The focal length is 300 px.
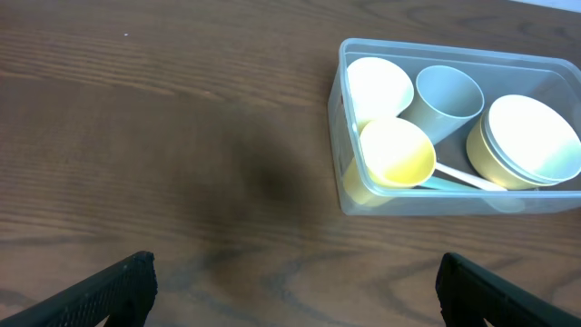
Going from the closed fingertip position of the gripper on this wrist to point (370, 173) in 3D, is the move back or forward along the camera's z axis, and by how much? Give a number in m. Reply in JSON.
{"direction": "forward", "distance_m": 0.168}

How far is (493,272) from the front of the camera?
1.100 ft

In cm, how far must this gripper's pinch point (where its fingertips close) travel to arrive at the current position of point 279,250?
22.1

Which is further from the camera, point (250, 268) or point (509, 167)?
point (509, 167)

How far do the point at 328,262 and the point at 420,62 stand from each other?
255 mm

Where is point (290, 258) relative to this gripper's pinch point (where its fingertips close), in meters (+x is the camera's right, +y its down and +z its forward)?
(-0.007, 0.061, 0.212)

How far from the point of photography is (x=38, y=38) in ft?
1.249

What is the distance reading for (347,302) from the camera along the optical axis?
0.296m

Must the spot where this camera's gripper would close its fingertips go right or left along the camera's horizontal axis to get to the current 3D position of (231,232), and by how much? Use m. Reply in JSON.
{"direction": "left", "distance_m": 0.068}

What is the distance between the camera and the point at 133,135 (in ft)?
1.115

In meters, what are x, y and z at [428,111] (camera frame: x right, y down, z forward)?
(0.140, -0.060, 0.319)

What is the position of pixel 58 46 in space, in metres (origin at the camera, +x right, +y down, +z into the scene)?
(-0.311, -0.155, 0.379)

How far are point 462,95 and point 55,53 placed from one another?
0.507 metres

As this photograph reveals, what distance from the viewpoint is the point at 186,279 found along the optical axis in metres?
0.283

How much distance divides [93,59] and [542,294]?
61.3 cm

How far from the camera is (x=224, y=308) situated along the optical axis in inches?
10.90

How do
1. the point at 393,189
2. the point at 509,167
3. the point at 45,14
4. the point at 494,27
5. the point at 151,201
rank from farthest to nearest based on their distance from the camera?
the point at 494,27 > the point at 45,14 > the point at 509,167 > the point at 151,201 > the point at 393,189

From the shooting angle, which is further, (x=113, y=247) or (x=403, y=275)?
(x=403, y=275)

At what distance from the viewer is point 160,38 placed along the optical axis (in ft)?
1.354

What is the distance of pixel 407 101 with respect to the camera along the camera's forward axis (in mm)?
315

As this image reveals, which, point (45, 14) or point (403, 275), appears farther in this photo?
point (45, 14)

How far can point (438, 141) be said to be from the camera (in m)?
0.369

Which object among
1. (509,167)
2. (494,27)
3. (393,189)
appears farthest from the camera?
(494,27)

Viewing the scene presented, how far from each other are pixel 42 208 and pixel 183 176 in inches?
5.35

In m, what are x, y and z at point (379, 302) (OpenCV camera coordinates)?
(0.082, 0.139, 0.301)

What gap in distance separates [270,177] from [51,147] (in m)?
0.240

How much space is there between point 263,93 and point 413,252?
0.887 ft
